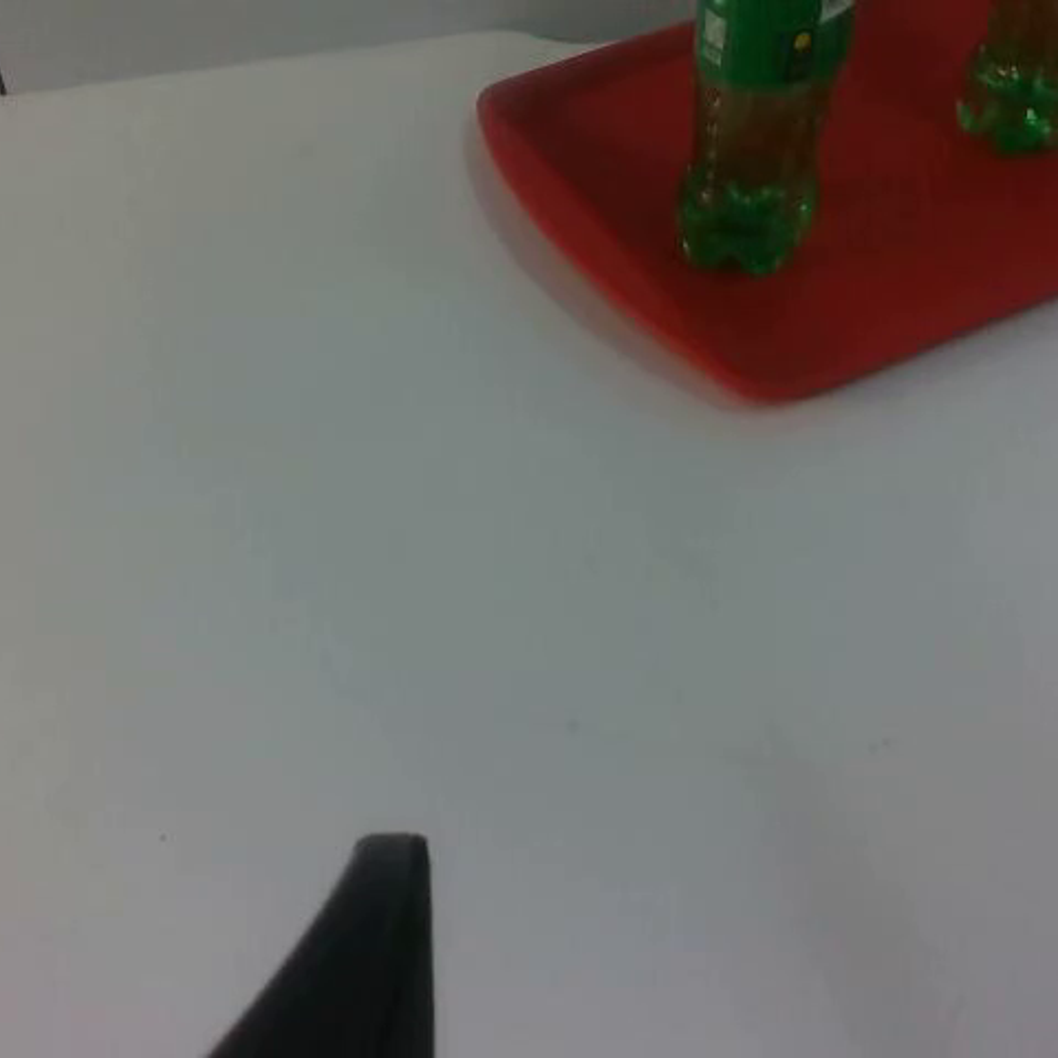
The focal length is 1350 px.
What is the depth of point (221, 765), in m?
0.46
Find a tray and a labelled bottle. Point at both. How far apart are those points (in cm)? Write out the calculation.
Tray: at (856, 289), depth ≈ 60.0 cm
Labelled bottle: at (757, 133), depth ≈ 55.5 cm
Offset across the image ≈ 7.7 cm
Depth offset = 60.0 − 55.5 = 4.5 cm
Distance = √(offset across the image² + depth offset²) = √(7.7² + 4.5²) = 8.9 cm
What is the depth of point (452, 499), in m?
0.53
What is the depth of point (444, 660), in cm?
48.5
